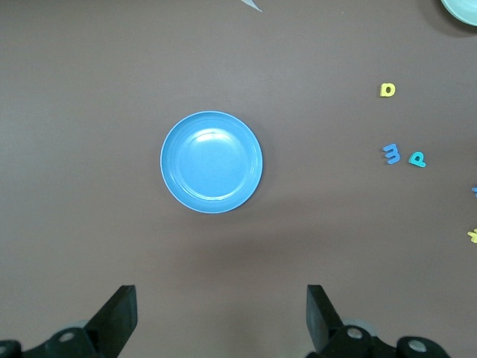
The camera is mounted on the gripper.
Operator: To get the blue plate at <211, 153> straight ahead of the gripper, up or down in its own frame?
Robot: up
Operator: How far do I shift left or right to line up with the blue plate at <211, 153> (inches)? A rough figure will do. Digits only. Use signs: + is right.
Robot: -2
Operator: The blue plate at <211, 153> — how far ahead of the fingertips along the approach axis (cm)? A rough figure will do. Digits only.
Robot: 42
